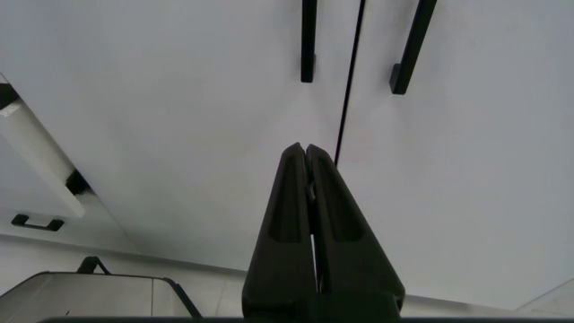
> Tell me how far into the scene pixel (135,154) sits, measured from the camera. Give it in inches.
Estimated at 14.2 in.
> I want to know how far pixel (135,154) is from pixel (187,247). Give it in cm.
I get 26.5 cm.
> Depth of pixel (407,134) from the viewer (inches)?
About 10.6 in from the camera.
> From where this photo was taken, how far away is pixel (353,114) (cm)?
I'd say 26.4 cm.
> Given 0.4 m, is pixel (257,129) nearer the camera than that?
Yes
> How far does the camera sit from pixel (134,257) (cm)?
About 72.1 cm from the camera.
